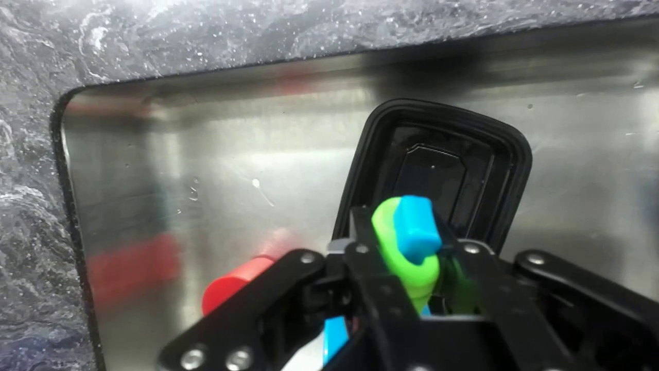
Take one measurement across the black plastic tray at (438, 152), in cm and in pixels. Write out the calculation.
Physical size ~ 15.6 cm
Edges: (352, 162), (518, 204)
Size in pixels = sqrt((518 - 352)**2 + (204 - 162)**2) = 171 px
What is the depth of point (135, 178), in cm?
41.5
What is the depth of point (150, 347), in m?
0.465
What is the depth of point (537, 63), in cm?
34.7
